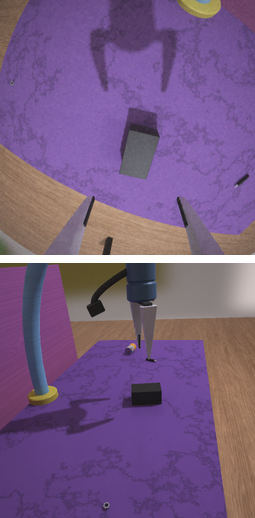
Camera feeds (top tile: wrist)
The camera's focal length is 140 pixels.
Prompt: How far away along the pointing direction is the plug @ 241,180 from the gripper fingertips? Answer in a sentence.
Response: The remaining forward travel before the fingers are even with the plug @ 241,180 is 129 mm.

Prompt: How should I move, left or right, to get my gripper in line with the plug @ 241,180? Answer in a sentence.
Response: To line up with the plug @ 241,180, the gripper must shift right.

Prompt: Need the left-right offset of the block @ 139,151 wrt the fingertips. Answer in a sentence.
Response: Measured sideways from the fingers, the position of the block @ 139,151 is 5 mm to the right.

